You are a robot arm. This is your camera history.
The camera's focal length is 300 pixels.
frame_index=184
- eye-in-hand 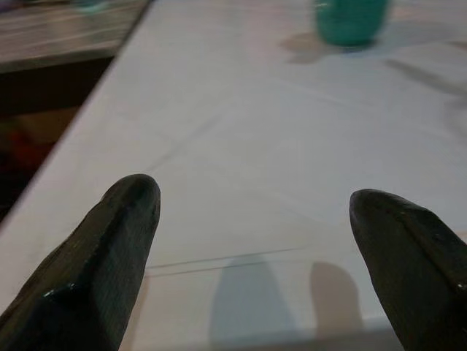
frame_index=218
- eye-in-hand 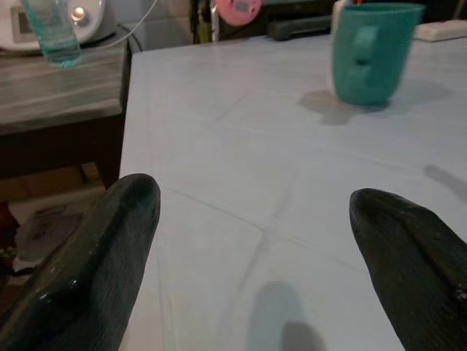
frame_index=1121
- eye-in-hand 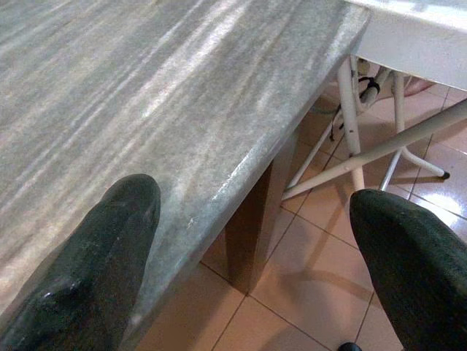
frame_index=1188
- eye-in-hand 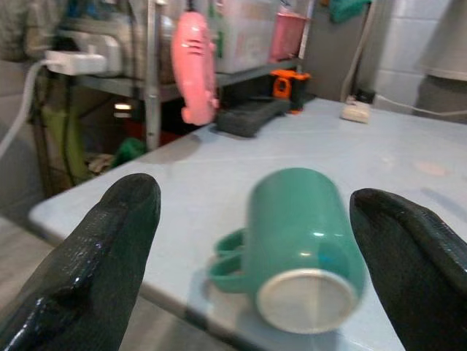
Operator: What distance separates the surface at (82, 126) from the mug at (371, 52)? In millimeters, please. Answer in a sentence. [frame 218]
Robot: The vector from the surface at (82, 126) to the mug at (371, 52) has a length of 367 mm.
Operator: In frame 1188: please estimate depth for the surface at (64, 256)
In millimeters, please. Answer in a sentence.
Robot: The surface at (64, 256) has a depth from the camera of 59 mm.
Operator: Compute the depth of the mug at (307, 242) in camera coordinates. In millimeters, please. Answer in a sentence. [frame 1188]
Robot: The estimated depth of the mug at (307, 242) from the camera is 166 mm.
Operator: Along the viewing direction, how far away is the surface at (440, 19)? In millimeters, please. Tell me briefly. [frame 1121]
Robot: The surface at (440, 19) sits 197 mm from the camera.
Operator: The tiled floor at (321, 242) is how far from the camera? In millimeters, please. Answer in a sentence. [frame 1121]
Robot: The z-distance from the camera to the tiled floor at (321, 242) is 852 mm.
